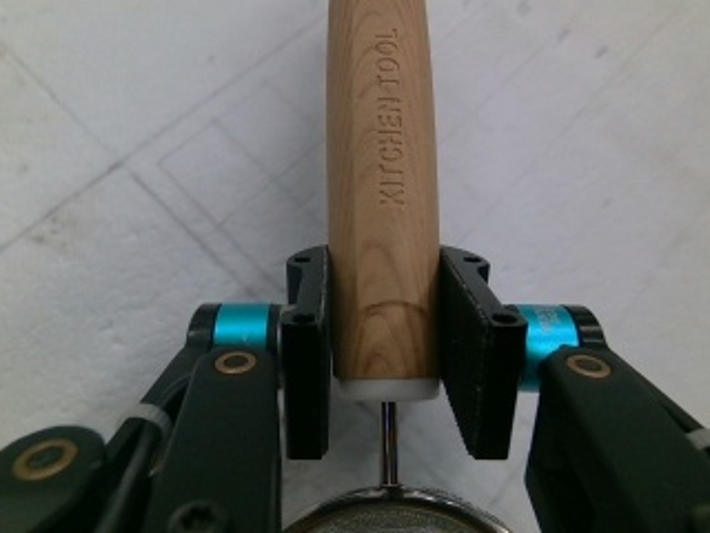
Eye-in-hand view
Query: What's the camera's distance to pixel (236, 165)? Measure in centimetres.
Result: Somewhere near 13.0 centimetres.
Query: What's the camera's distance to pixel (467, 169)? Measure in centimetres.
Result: Somewhere near 14.4 centimetres.
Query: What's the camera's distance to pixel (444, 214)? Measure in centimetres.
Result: Somewhere near 13.7 centimetres.
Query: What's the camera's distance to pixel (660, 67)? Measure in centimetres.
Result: Somewhere near 17.1 centimetres.
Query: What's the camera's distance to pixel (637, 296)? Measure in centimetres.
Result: Somewhere near 14.2 centimetres.
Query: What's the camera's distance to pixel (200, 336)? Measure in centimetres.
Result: Somewhere near 7.7 centimetres.
